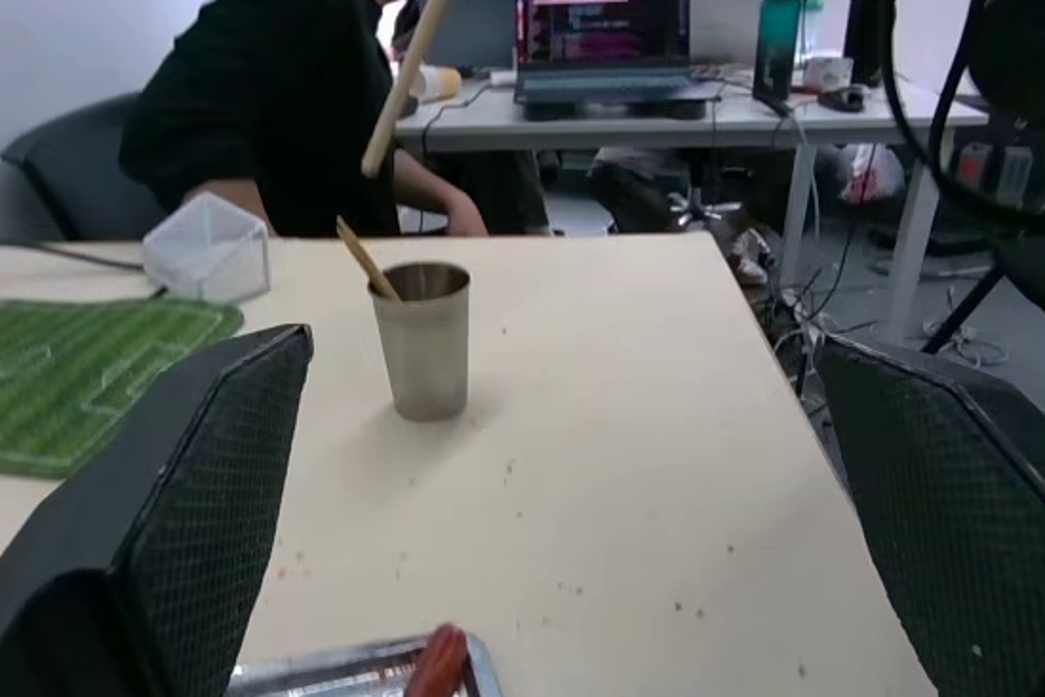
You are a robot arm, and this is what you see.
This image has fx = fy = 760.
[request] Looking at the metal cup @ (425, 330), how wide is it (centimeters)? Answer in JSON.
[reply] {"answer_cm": 5.1}
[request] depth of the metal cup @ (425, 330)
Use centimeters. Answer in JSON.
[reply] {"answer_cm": 45.1}
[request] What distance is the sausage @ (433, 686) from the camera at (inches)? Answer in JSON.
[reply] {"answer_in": 11.2}
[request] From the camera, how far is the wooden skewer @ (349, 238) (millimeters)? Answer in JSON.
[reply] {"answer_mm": 448}
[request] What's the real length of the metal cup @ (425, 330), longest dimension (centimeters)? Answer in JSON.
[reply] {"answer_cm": 10.0}
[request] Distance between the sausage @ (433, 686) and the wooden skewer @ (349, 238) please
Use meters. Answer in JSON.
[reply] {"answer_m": 0.256}
